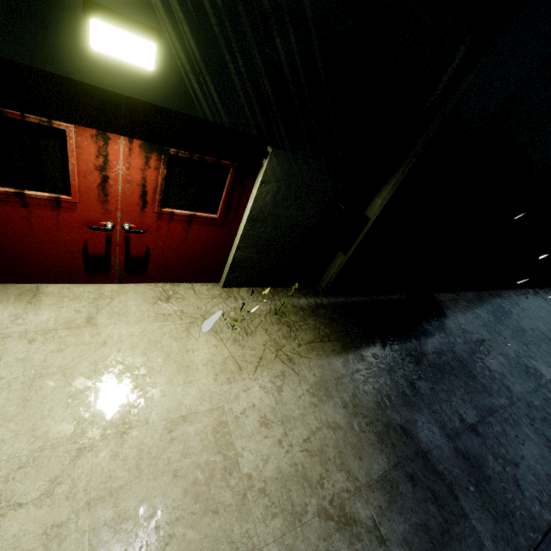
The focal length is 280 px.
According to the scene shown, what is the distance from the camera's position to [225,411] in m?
3.10

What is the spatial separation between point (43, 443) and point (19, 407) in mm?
416

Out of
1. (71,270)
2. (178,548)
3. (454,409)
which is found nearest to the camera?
(178,548)

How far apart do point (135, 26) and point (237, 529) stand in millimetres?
4091

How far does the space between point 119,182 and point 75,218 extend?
64 centimetres

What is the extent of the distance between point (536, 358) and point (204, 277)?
27.2 feet

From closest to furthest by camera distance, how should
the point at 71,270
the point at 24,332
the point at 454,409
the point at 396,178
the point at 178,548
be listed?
the point at 178,548, the point at 24,332, the point at 71,270, the point at 396,178, the point at 454,409

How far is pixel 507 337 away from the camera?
7094 millimetres

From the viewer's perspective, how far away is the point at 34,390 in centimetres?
259

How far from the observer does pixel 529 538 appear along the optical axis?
334 cm

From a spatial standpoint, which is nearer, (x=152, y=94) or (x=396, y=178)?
(x=152, y=94)

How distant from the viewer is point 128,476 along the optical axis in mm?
2395

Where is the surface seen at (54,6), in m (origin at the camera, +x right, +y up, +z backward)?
(-1.50, 1.83, -1.87)

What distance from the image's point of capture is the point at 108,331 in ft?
10.8

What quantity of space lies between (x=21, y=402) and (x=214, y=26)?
3.66 metres

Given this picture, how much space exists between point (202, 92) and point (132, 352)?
284 centimetres

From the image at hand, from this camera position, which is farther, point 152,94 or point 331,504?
point 331,504

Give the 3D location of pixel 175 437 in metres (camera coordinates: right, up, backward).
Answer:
(-1.00, -1.61, -2.73)

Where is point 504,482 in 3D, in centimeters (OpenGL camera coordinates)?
(317, -286, -381)

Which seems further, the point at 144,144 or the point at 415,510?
the point at 415,510

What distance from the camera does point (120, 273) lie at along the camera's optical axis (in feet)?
12.2

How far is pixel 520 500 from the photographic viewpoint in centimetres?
369

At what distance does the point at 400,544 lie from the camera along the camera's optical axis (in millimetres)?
2787
